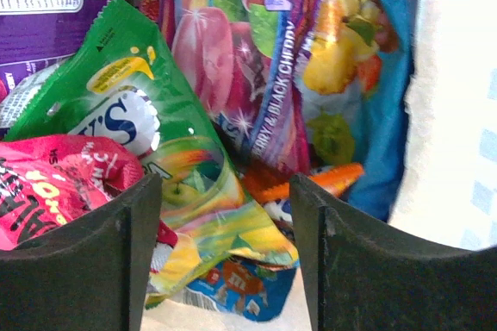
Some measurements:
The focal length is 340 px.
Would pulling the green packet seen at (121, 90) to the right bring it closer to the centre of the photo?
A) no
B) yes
B

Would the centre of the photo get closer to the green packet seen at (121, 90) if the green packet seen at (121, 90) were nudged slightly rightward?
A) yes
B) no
A

